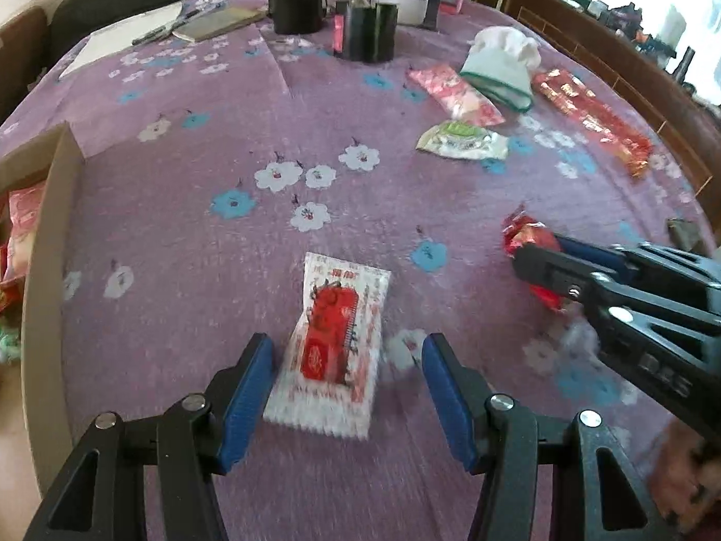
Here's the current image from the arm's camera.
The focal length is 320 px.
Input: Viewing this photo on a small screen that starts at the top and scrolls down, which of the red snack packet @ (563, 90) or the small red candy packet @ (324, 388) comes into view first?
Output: the red snack packet
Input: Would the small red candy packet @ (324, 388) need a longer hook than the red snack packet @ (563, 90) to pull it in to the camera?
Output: no
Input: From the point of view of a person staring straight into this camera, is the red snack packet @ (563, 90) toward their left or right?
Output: left
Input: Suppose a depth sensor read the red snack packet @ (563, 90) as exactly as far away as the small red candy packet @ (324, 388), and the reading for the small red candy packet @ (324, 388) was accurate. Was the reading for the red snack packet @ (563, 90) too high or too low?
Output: too low
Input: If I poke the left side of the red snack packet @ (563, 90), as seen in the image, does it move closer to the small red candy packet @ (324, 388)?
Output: no
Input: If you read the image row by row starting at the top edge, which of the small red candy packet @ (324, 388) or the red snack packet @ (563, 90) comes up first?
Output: the red snack packet
